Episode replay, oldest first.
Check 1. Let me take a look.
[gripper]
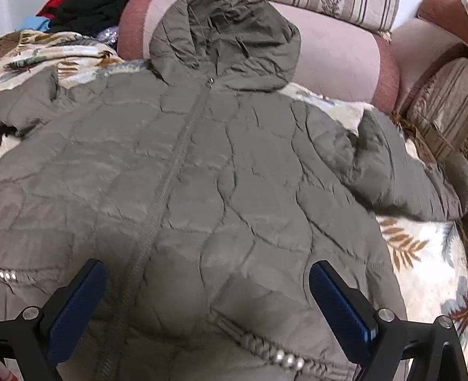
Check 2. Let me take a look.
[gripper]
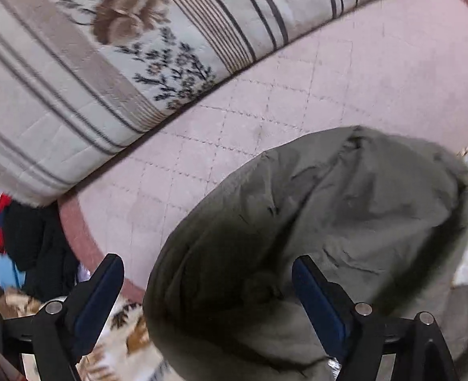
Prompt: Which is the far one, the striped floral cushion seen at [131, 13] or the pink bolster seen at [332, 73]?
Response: the pink bolster

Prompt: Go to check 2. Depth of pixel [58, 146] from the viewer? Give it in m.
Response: about 0.194 metres

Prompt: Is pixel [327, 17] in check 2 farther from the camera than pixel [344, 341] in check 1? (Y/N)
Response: Y

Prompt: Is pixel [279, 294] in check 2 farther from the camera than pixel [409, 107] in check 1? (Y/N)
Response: N

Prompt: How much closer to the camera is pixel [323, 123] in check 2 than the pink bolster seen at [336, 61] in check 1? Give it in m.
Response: 0.314 metres

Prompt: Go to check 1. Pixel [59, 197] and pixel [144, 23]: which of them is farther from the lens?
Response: pixel [144, 23]

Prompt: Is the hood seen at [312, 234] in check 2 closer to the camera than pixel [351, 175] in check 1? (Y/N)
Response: Y

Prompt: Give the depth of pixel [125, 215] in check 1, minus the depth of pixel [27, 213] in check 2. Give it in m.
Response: -0.150 metres

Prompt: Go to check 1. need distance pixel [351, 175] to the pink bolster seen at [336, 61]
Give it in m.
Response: about 0.391 metres

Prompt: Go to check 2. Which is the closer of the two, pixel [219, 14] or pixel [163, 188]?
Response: pixel [219, 14]

